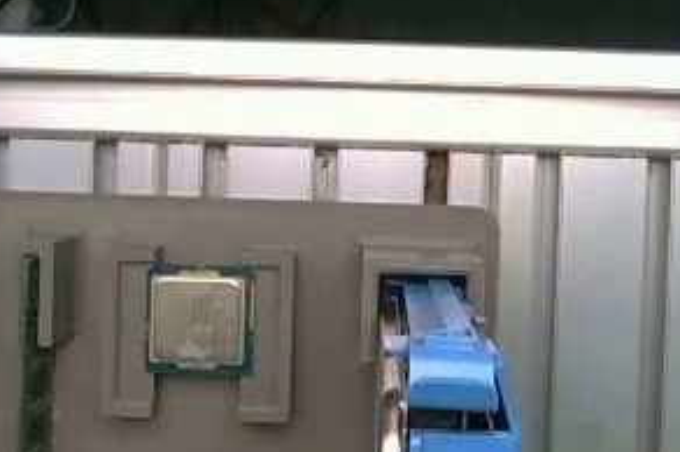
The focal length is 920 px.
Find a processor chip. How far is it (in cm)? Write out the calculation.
Pixel: (199, 306)
Opposite edges: (199, 269), (199, 371)
Size in pixels = 371 − 269 = 102 px
Actual size ≈ 3.5 cm
Distance = focal length × actual size ÷ size in pixels = 920 × 3.5 ÷ 102 = 31.6 cm
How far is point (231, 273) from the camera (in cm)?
31.1
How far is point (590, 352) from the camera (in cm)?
32.8
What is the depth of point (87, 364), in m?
0.32
